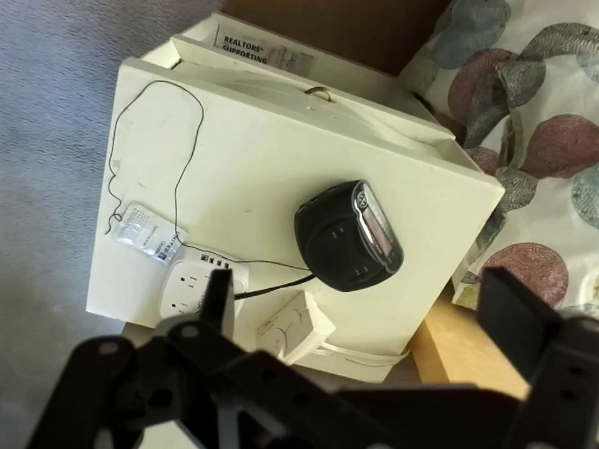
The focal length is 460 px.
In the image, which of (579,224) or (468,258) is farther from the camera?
(468,258)

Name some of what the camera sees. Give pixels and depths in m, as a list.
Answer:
- flat-topped whitish side table (245, 178): 0.538 m

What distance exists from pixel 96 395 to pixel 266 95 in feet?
1.715

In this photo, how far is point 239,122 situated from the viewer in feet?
1.656

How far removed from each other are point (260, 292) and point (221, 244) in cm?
7.9

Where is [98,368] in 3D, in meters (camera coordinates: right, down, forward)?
(-0.044, 0.032, 0.098)

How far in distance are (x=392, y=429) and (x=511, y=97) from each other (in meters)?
0.780

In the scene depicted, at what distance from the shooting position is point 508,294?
0.143 m

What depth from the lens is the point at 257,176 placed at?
538 mm

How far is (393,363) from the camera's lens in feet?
2.251

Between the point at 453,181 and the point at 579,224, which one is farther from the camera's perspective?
the point at 579,224

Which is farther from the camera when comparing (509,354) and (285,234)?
(285,234)

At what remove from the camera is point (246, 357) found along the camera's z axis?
0.097 meters

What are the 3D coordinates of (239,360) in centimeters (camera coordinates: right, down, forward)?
(-1.3, 2.9, 9.6)

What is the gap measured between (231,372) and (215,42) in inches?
38.49

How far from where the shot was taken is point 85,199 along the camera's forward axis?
132.2 centimetres

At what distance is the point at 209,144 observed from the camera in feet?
1.696

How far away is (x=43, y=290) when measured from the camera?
1492mm
